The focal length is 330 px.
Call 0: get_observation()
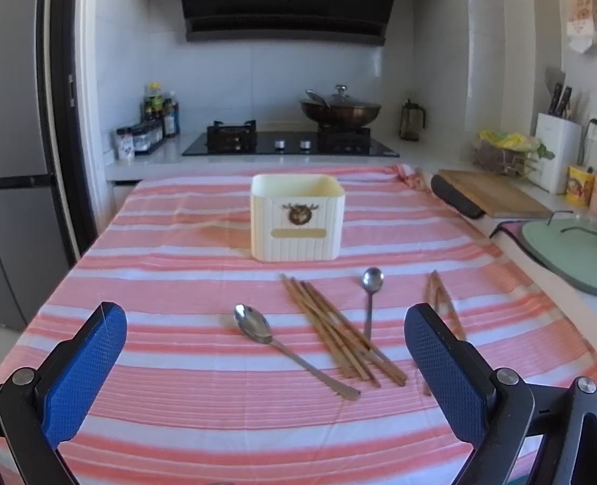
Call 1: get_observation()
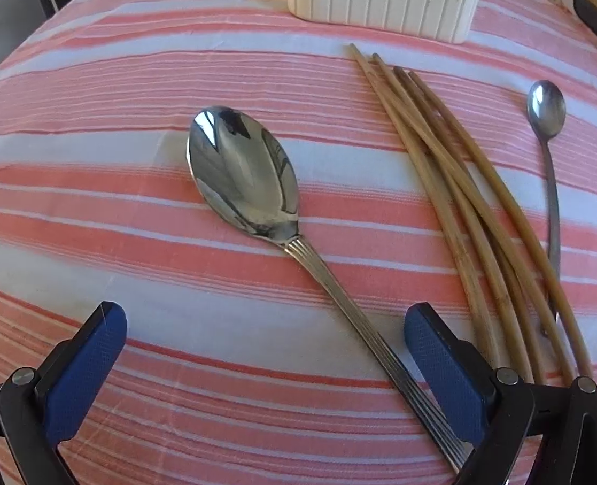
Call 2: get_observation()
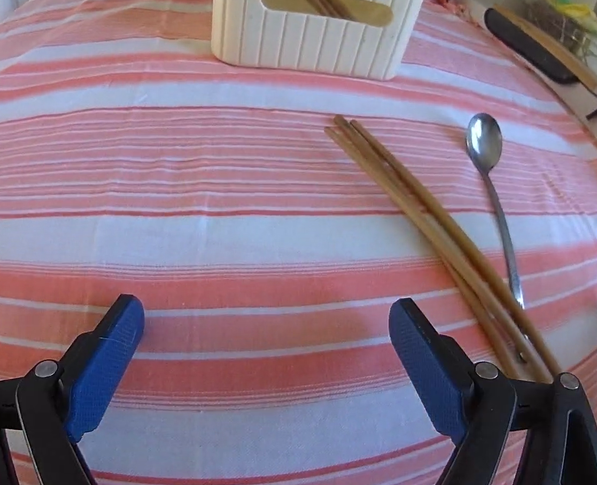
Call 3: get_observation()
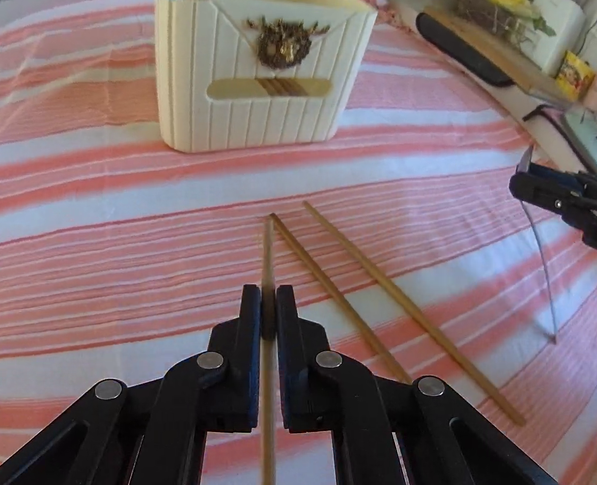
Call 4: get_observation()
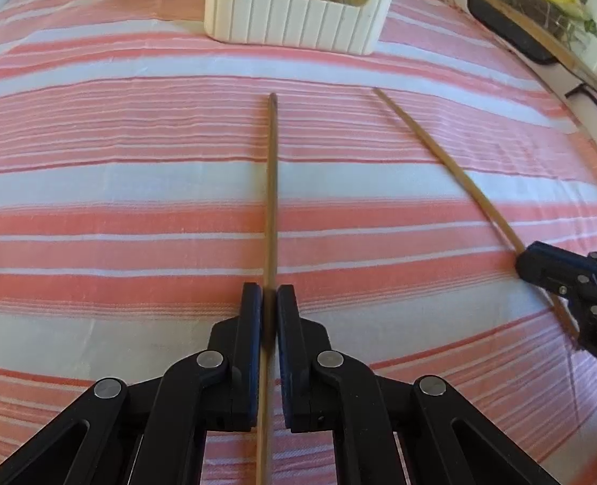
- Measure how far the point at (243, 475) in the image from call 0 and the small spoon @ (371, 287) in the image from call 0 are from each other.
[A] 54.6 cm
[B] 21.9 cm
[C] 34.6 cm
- C
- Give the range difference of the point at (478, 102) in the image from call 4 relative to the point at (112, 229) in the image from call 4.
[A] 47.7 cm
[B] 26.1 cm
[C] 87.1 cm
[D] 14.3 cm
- D
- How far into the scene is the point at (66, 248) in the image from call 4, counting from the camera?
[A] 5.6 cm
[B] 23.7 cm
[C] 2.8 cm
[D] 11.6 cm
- D
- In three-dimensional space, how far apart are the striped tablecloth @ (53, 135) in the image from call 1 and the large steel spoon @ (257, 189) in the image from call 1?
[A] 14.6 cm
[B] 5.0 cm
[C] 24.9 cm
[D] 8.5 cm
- A
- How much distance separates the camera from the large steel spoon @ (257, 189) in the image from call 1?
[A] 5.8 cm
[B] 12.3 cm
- B
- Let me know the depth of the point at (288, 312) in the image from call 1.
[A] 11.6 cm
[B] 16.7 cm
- A
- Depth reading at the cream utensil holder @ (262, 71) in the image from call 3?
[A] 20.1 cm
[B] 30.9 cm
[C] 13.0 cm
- A
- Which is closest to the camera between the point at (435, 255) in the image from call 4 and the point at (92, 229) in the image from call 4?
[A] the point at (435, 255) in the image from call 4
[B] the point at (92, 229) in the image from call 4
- B
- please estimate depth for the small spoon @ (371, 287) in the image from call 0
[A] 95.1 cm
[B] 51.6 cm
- B
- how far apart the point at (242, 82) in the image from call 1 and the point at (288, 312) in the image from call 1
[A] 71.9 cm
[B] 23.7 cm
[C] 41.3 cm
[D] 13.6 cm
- D
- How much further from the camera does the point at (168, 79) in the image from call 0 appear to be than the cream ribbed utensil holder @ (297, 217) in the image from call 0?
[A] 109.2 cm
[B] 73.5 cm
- B
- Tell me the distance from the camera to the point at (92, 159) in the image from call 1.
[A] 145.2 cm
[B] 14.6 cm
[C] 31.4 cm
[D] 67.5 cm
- B
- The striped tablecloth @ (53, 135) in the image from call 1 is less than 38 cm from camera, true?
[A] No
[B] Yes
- B
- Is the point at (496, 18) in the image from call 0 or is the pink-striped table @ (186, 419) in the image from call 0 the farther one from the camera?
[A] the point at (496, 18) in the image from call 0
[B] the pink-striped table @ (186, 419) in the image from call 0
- A
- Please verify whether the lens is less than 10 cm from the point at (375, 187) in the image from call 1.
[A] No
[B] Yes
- A
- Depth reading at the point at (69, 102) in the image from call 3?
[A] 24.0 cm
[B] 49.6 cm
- A
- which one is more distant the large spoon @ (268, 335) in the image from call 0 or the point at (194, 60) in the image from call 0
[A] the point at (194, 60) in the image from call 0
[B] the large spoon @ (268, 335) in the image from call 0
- A
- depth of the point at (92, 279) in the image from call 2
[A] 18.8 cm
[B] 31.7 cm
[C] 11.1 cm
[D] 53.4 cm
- C
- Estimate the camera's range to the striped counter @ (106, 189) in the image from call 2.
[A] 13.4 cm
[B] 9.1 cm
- A
